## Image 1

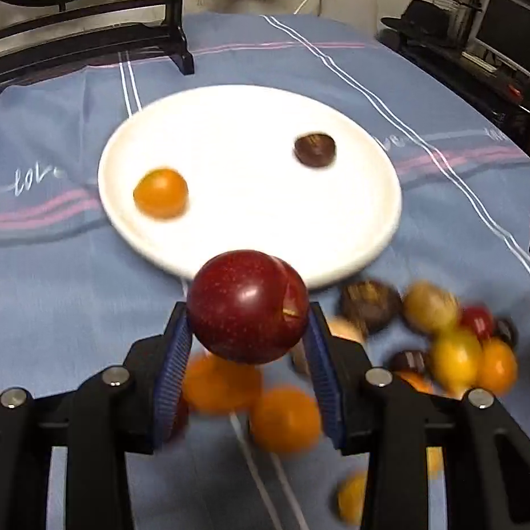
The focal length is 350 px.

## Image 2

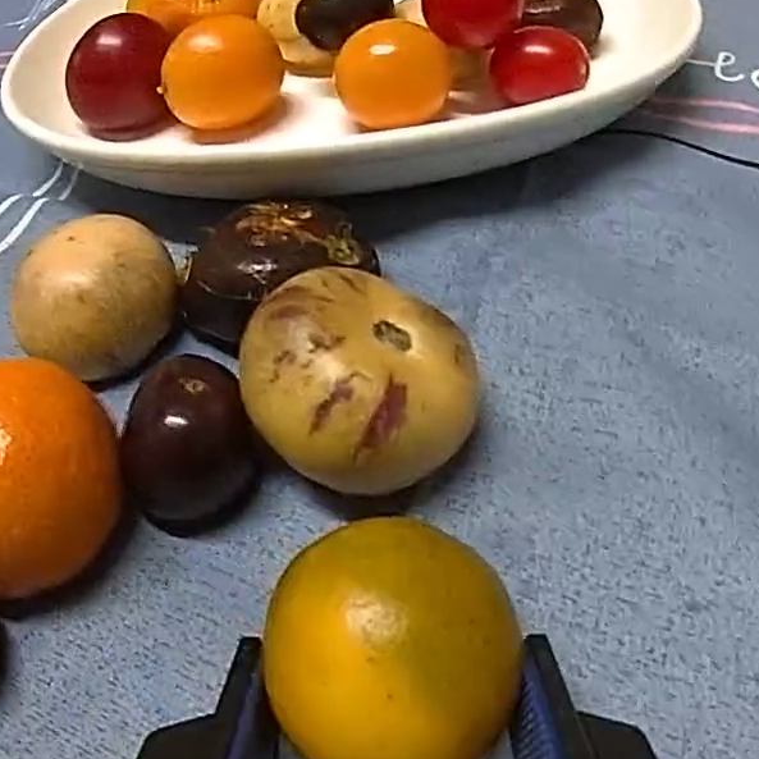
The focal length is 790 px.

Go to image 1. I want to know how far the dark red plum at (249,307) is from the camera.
The depth is 9.7 cm.

